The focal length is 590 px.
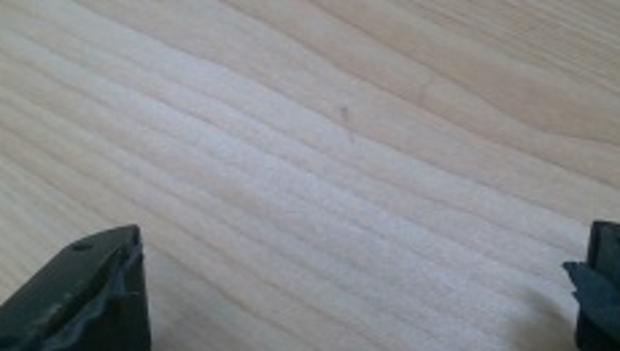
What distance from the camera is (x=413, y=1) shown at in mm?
150

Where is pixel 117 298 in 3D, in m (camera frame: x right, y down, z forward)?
(-0.025, 0.016, 0.076)

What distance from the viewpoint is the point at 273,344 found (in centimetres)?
10.3

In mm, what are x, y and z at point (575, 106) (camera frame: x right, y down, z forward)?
(60, -15, 132)

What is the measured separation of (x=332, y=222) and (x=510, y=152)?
0.138 feet

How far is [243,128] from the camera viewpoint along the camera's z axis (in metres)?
0.13

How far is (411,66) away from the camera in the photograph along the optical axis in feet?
0.45

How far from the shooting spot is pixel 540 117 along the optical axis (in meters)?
0.13

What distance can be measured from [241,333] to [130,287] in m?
0.03

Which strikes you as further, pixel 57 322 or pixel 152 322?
pixel 152 322

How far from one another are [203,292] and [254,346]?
0.047 feet

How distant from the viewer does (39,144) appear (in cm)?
12.6

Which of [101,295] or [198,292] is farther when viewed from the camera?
[198,292]

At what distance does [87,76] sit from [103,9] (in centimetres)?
2.2

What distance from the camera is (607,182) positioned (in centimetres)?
12.2

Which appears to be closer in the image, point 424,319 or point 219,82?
point 424,319

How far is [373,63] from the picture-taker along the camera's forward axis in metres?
0.14

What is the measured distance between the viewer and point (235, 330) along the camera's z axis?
104 mm

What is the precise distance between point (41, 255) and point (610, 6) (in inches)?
5.69

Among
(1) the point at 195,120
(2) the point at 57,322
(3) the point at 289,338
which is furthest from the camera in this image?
(1) the point at 195,120

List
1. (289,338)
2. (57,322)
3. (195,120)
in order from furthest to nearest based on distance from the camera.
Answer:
(195,120) > (289,338) > (57,322)

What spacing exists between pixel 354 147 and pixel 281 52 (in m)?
0.03

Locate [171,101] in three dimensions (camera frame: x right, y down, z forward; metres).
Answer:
(-0.031, -0.016, 0.132)
